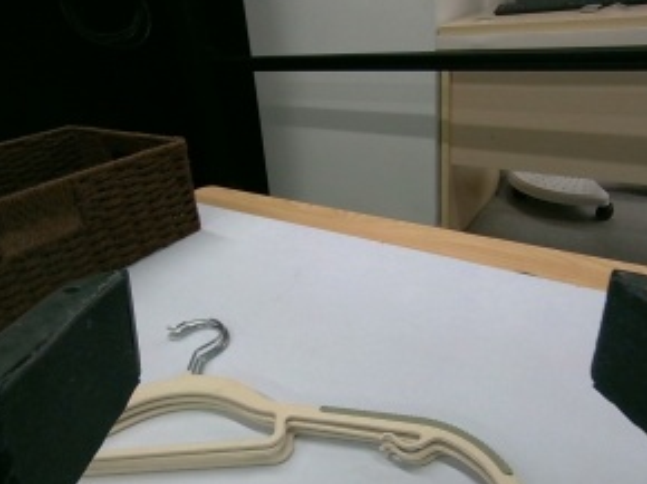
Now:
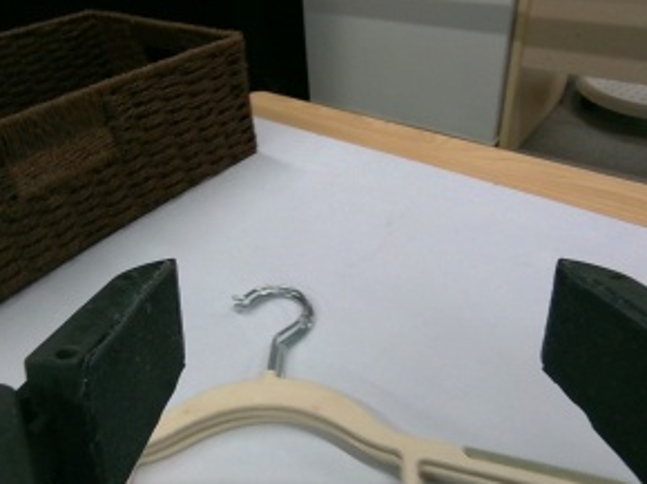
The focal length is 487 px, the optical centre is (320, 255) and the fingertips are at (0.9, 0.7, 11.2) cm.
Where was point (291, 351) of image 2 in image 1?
[209, 362]
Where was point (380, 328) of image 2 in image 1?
[277, 343]
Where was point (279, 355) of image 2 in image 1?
[199, 364]
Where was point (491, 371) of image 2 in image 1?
[355, 363]
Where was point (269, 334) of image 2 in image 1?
[192, 350]
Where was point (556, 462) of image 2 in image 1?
[384, 410]
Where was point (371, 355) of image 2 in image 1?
[268, 360]
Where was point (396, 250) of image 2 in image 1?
[298, 292]
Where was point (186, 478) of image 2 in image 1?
[119, 447]
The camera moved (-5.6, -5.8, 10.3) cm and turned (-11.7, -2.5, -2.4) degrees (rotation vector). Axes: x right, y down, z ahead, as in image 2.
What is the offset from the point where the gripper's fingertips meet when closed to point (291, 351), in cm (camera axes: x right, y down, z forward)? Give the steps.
Match in image 1: (209, 362)
Lens distortion: small
Corrected for the turn = (209, 362) rotated by (11.7, 2.5, 2.4) degrees = (231, 256)
Disparity in y = 256 − 351 = -95 px
Pixels from centre = 256 − 255 = 1 px
Depth = (focal length × move down − pixels from centre × move ahead) ÷ disparity = (487 × (-5.8) − 1 × 10.3) ÷ (-95) = (-2824.6 − 10.3) ÷ (-95) = -2834.9 ÷ (-95) = 29.8 cm
Right of the camera = (x − centre x) × depth ÷ focal length = (291 − 320) × 29.8 ÷ 487 = -1.8 cm
Down from the camera = (y − centre y) × depth ÷ focal length = (351 − 255) × 29.8 ÷ 487 = 5.9 cm
From the fingertips = (right, down, depth) − fingertips = (-1.8, 5.9, 29.8) − (0.9, 0.7, 11.2) = (-2.7, 5.2, 18.6) cm
Between the fingers? no
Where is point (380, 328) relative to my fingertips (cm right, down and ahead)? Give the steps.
Match in image 1: (277, 343)
Lens distortion: small
Corrected for the turn = (277, 343) rotated by (11.7, 2.5, 2.4) degrees = (297, 241)
Disparity in y = 241 − 328 = -87 px
Pixels from centre = 241 − 255 = -14 px
Depth = (focal length × move down − pixels from centre × move ahead) ÷ disparity = (487 × (-5.8) − (-14) × 10.3) ÷ (-87) = (-2824.6 − (-144.2)) ÷ (-87) = -2680.4 ÷ (-87) = 30.8 cm
Right of the camera = (x − centre x) × depth ÷ focal length = (380 − 320) × 30.8 ÷ 487 = 3.8 cm
Down from the camera = (y − centre y) × depth ÷ focal length = (328 − 255) × 30.8 ÷ 487 = 4.6 cm
From the fingertips = (right, down, depth) − fingertips = (3.8, 4.6, 30.8) − (0.9, 0.7, 11.2) = (2.9, 3.9, 19.6) cm
Between the fingers? no
